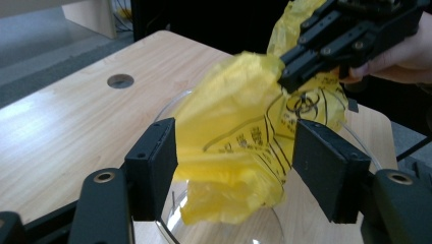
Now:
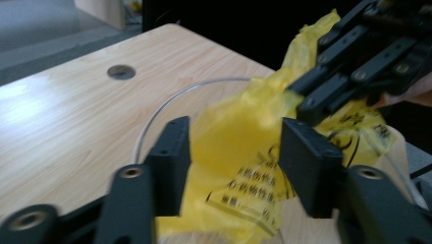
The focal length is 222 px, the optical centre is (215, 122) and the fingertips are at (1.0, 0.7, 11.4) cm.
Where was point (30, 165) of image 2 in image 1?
[47, 173]
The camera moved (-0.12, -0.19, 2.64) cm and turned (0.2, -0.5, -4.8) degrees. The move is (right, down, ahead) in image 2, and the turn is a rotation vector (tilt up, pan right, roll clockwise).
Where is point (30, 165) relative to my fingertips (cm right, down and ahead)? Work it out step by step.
In image 1: (47, 173)
Lens distortion: small
Without the rotation = (47, 173) rotated by (-0.2, 0.5, 4.8) degrees = (46, 159)
Shift in x = 46 - 30 = 16 px
Pixels from centre = 46 - 215 = -169 px
Depth = (focal length × move right - pixels from centre × move ahead) / shift = (222 × (-0.12) - (-169) × 2.64) / 16 = (-26.64 - (-446.16)) / 16 = 419.52 / 16 = 26.2 cm
Right of the camera ≈ -22.2 cm
Down from the camera ≈ 5.2 cm
From the fingertips = (right, down, depth) - fingertips = (-22.2, 5.2, 26.2) - (1.0, 0.7, 11.4) = (-23.2, 4.5, 14.8) cm
Would closing now pinch that exact spot? no
